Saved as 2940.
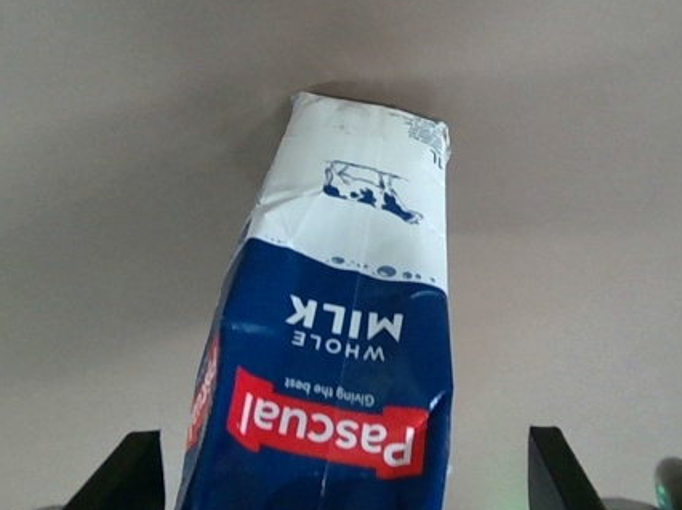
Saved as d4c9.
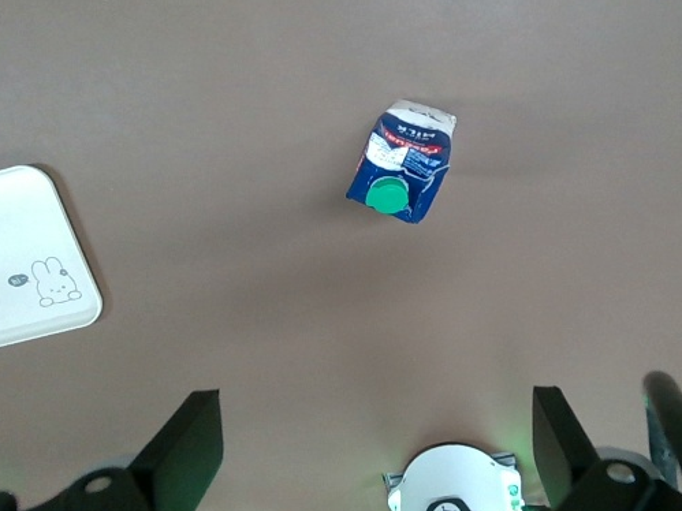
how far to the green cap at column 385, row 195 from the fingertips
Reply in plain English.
29.1cm, roughly.
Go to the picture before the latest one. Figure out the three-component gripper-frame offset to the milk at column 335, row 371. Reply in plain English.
Travel 0.4cm left, 1.3cm up and 1.3cm forward.
